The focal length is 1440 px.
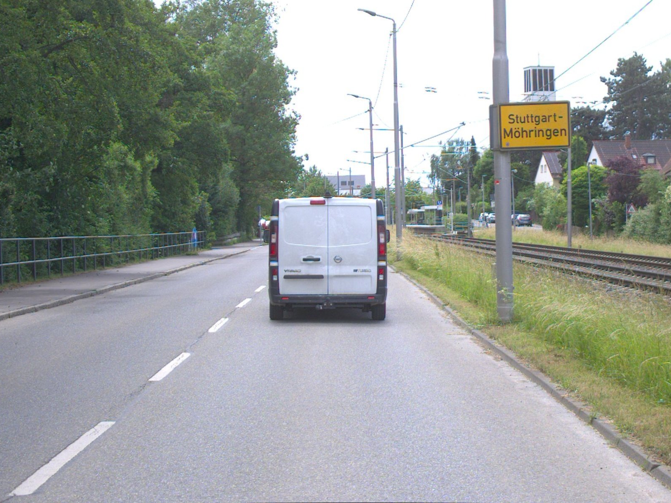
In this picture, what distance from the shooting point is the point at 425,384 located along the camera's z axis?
13729mm

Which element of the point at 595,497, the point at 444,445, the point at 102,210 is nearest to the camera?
the point at 595,497

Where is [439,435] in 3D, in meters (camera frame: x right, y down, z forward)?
(0.76, 1.33, 10.50)

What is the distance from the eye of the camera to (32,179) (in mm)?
39329

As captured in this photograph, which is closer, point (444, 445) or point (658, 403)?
point (444, 445)

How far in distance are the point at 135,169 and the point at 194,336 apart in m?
35.2

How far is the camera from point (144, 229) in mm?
56713

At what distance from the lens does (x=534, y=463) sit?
9.18m

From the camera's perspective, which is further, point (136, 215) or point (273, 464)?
point (136, 215)

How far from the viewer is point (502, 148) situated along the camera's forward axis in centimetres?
1998

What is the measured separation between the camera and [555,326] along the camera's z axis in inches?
680

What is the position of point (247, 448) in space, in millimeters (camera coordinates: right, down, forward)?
(-596, 1325, 9733)

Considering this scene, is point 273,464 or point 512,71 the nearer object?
point 273,464

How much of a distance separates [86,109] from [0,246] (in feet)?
12.5

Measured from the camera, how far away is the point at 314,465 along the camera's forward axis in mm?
9149

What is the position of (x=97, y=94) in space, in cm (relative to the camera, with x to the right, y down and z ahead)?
(-595, -388, 3591)

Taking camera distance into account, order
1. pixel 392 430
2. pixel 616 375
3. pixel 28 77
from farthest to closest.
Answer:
pixel 28 77, pixel 616 375, pixel 392 430

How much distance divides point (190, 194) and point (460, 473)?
6847cm

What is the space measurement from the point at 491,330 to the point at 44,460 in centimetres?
1097

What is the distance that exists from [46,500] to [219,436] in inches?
98.7

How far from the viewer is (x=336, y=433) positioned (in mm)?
10568

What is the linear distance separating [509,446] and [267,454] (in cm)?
169

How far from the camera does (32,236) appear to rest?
130 ft
